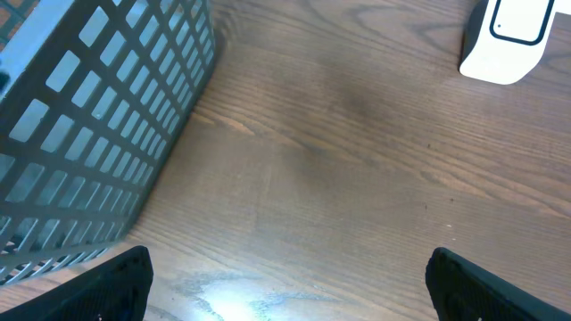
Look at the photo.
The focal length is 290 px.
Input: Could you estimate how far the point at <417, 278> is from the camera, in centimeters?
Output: Around 37.2cm.
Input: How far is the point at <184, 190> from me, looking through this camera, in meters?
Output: Around 0.400m.
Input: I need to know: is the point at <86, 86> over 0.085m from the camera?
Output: Yes.
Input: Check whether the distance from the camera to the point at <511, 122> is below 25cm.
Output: No.
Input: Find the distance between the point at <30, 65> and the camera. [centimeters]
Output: Around 15.4cm.
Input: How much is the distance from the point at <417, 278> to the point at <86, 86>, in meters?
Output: Around 0.408m.
